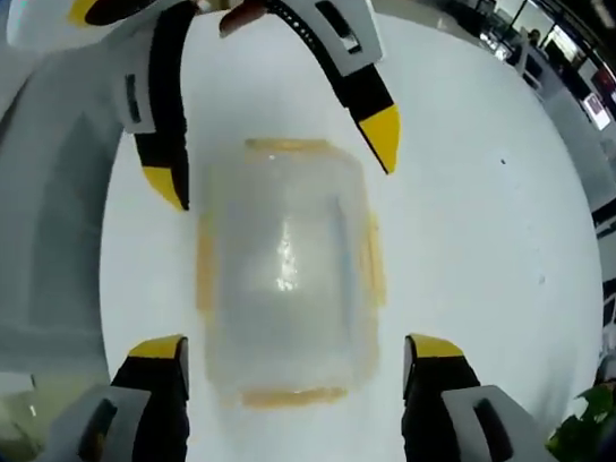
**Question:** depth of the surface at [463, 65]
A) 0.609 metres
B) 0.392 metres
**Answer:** B) 0.392 metres

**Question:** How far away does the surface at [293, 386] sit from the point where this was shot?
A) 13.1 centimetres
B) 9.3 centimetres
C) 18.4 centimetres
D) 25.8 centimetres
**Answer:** C) 18.4 centimetres

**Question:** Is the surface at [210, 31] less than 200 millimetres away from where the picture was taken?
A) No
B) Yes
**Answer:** A) No

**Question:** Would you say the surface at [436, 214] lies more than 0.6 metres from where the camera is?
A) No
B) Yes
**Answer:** A) No

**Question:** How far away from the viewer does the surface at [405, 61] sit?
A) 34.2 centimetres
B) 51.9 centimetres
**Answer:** A) 34.2 centimetres

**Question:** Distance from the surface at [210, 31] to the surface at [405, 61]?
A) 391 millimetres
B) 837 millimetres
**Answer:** A) 391 millimetres

